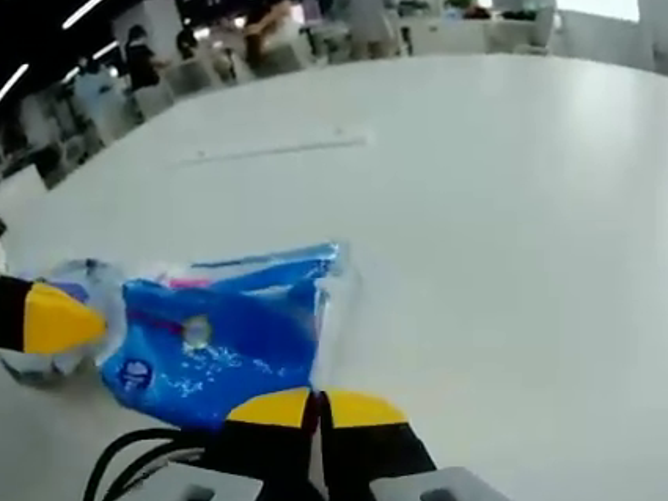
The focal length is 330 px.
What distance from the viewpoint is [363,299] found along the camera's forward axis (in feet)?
0.585

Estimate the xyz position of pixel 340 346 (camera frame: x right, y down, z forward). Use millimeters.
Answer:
(3, 46, 157)

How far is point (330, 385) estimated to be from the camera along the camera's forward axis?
0.463 ft

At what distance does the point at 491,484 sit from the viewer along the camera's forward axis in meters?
0.091

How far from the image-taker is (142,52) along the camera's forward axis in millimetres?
2381

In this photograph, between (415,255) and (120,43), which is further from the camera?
(120,43)

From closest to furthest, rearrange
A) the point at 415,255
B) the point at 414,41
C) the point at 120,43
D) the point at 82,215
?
the point at 415,255 < the point at 82,215 < the point at 414,41 < the point at 120,43

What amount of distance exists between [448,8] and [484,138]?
330.7 centimetres

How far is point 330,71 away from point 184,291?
2.626 ft

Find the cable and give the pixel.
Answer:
(132, 470)

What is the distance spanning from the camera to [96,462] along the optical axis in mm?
110

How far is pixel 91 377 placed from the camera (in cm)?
15.8

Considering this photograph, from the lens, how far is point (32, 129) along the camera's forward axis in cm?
301.5

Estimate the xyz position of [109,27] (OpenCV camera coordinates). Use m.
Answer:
(-3.459, -3.456, 3.413)

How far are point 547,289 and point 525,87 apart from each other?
0.447m

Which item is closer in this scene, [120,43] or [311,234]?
[311,234]

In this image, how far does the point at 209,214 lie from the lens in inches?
11.34

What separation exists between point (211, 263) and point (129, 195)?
0.833 ft
